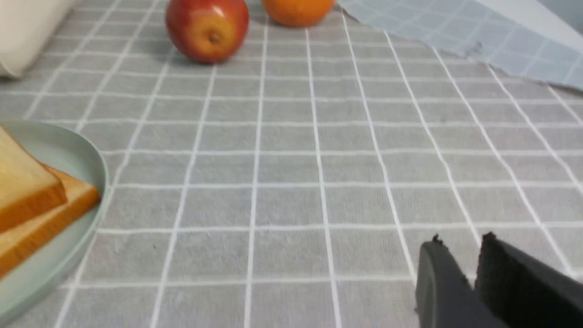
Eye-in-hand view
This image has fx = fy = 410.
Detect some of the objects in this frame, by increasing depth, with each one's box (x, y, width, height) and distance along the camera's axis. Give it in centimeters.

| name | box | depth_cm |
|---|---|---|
| bread slice | [0, 166, 100, 113] | 22.6 |
| bread slice | [0, 126, 66, 107] | 22.8 |
| light green plate | [0, 121, 109, 206] | 29.7 |
| white container | [0, 0, 77, 79] | 36.1 |
| red apple | [165, 0, 84, 64] | 38.1 |
| light blue cloth | [339, 0, 244, 89] | 50.4 |

